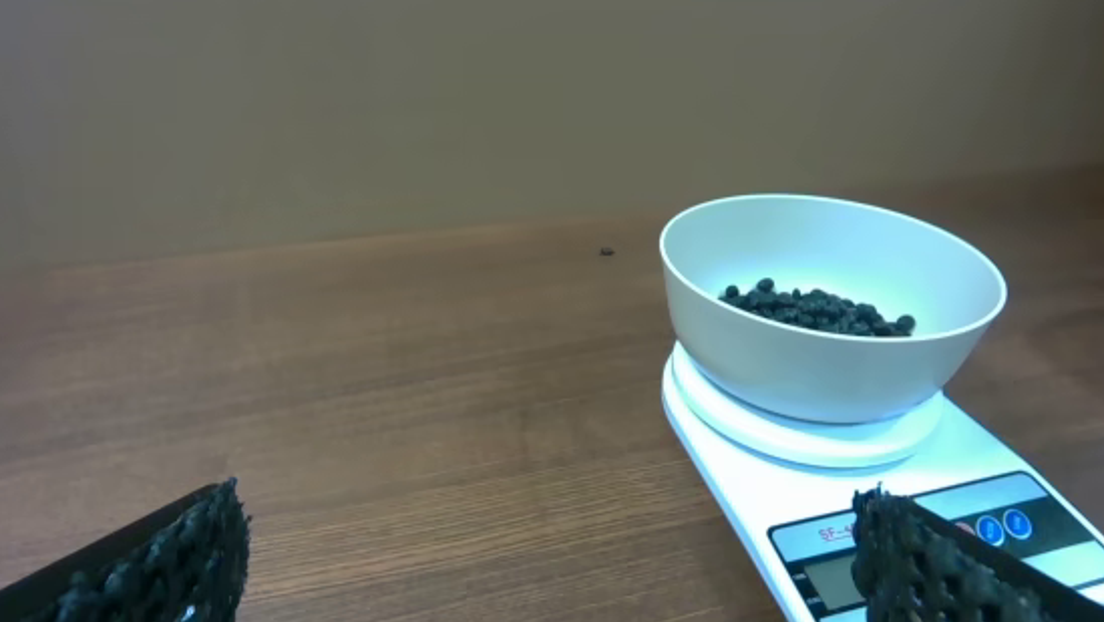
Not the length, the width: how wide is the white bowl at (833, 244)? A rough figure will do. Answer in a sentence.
The span of the white bowl at (833, 244) from edge to edge is 14 centimetres.
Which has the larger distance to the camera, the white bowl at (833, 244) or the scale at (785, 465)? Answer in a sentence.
Comparing the scale at (785, 465) and the white bowl at (833, 244), the more distant object is the white bowl.
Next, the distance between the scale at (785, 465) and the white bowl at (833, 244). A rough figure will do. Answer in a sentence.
The scale at (785, 465) and the white bowl at (833, 244) are 16 centimetres apart.
